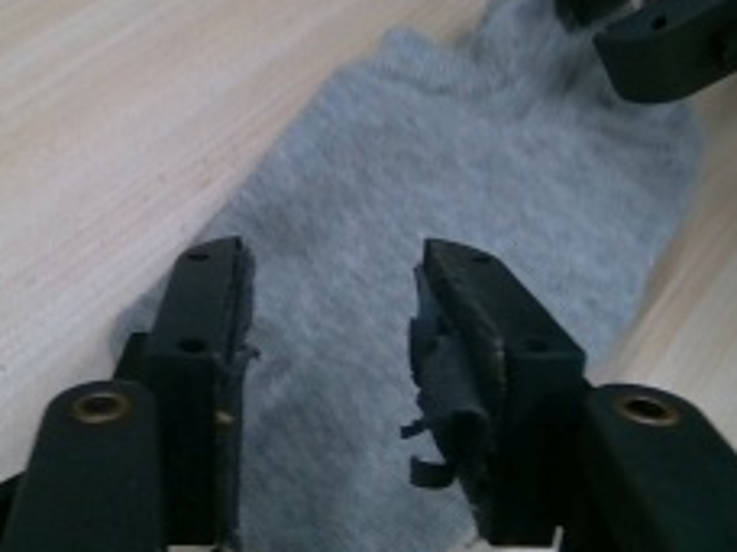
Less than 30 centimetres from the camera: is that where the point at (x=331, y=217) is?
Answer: Yes.
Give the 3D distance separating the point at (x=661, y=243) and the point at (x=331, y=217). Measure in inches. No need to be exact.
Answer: ~3 inches.
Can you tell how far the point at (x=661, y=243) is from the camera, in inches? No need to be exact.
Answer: ~7 inches.
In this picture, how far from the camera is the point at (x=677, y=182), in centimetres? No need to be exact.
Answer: ~19 centimetres.
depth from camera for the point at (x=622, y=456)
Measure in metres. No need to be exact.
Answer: ~0.06 metres.
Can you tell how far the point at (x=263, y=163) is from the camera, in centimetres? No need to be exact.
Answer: ~16 centimetres.
